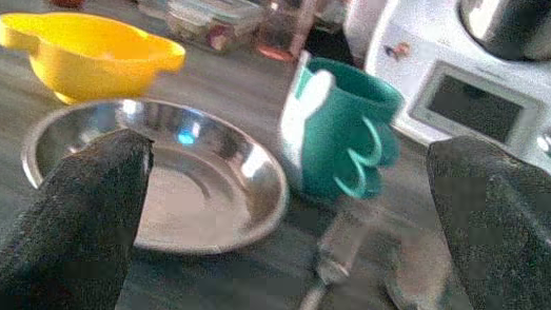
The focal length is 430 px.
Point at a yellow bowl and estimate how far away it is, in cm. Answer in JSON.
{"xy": [89, 57], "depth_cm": 30.3}
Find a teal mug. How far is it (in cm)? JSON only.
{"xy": [337, 137], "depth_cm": 29.1}
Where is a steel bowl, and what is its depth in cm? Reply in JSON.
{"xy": [218, 192], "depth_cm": 28.9}
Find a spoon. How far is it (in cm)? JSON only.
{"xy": [416, 285], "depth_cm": 25.8}
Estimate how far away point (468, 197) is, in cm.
8.2
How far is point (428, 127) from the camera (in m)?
0.475
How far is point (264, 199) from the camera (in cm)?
27.7
